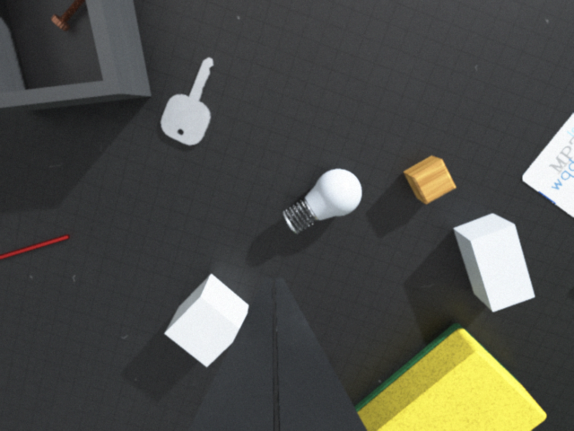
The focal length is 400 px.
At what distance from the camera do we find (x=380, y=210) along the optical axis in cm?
26.5

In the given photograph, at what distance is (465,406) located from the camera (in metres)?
0.261

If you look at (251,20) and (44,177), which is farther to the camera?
(44,177)

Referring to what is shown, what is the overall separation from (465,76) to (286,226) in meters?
0.143

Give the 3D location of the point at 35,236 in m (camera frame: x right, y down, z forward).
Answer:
(-0.168, 0.014, 0.269)

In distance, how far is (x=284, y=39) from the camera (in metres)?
0.238

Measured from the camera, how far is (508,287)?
0.250 m

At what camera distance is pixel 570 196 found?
0.858 feet

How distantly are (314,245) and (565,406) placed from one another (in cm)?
23.1

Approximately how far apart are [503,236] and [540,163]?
57mm

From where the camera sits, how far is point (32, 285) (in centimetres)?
27.8

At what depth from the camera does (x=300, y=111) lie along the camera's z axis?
0.248 metres

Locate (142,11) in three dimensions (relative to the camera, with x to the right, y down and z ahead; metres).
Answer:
(-0.084, -0.118, 0.234)

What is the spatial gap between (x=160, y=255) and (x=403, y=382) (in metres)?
0.190

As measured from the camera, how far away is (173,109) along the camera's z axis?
0.803ft

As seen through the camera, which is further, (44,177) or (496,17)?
(44,177)

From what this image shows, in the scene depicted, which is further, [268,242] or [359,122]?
[268,242]
